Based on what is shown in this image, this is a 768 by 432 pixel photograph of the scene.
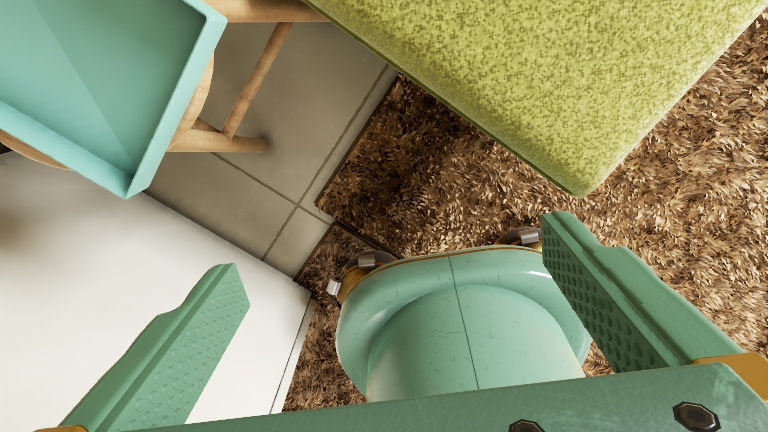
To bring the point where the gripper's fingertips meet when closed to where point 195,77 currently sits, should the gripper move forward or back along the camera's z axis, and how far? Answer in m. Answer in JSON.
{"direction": "forward", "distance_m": 0.235}

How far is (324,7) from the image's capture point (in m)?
0.464

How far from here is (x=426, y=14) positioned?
0.442m

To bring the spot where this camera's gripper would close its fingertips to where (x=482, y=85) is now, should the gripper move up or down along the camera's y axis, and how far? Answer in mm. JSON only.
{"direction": "up", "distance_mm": 166}

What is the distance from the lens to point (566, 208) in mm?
907

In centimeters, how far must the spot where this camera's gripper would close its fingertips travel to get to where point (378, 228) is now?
78.7

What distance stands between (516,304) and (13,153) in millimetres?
970

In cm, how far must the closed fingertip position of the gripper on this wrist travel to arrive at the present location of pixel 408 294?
55.9

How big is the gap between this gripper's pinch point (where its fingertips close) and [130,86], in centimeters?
38.2

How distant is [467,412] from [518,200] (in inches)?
35.06

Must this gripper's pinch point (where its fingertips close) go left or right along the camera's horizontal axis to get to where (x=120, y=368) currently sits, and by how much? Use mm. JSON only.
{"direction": "left", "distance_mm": 68}

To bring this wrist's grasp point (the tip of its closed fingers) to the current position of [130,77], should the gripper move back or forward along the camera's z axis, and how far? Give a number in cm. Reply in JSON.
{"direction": "forward", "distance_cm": 24.8}

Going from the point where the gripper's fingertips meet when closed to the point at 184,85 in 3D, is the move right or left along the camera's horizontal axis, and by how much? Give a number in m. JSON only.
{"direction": "left", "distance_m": 0.182}

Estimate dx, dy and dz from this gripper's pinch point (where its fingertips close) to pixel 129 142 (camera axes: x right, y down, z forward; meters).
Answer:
(-0.263, -0.093, 0.273)

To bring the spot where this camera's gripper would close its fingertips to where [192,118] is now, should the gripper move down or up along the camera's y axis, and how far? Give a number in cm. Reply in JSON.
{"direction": "up", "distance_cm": 11.8}

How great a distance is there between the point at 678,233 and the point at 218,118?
1033mm

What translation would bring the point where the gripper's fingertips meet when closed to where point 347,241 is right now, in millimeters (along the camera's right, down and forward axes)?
(-85, 41, 795)

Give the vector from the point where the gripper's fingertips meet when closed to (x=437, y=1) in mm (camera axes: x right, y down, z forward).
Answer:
(56, -244, 285)

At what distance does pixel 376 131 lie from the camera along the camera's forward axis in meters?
0.855

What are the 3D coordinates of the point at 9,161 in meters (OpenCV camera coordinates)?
(-0.702, -0.102, 0.772)
